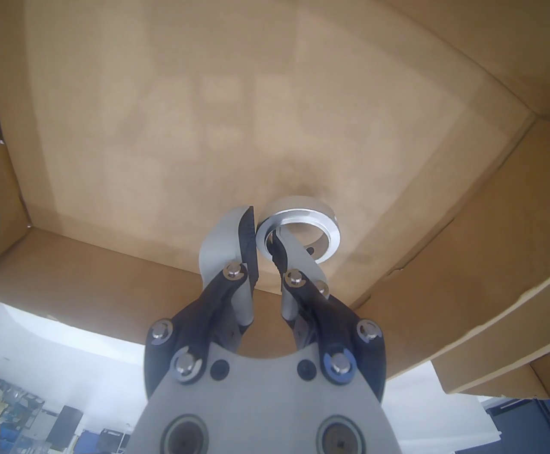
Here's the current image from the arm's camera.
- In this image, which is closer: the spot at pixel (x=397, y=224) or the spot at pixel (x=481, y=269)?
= spot at pixel (x=481, y=269)
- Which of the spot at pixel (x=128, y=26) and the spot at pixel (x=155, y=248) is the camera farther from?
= spot at pixel (x=155, y=248)
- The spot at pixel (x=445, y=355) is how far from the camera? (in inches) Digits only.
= 7.5
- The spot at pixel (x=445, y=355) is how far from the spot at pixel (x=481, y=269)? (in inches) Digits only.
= 5.6
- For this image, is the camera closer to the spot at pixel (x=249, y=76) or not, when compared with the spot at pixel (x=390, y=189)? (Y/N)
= Y
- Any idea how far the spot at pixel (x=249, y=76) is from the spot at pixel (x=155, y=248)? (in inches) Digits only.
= 5.5
